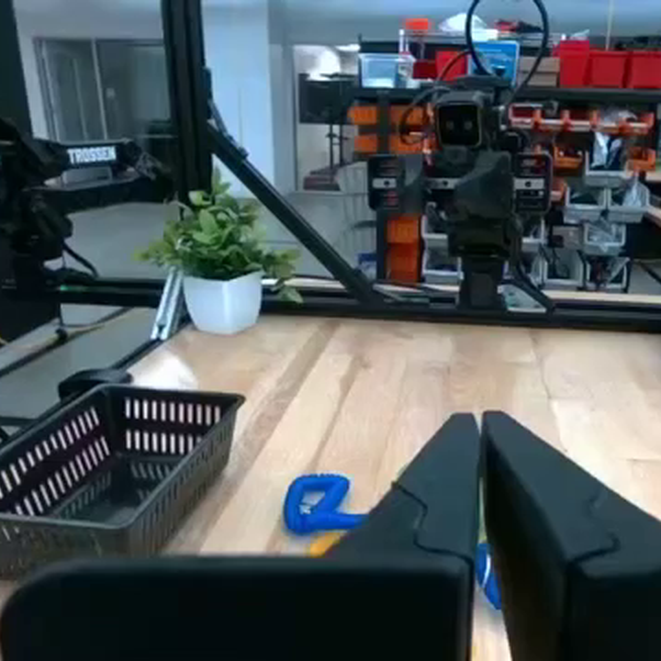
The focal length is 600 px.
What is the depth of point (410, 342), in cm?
69.3
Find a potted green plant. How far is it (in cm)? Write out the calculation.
Position in the image: (206, 246)
Edges: (173, 202), (259, 304)
Size in pixels = √((259 - 173)² + (304 - 202)²) = 133 px
Physical size ≈ 15.2 cm
Depth = focal length × physical size / size in pixels = 600 × 15.2 / 133 = 68.6 cm
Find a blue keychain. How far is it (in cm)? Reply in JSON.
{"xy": [316, 516], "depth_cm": 36.6}
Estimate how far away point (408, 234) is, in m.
2.878
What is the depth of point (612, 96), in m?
2.153
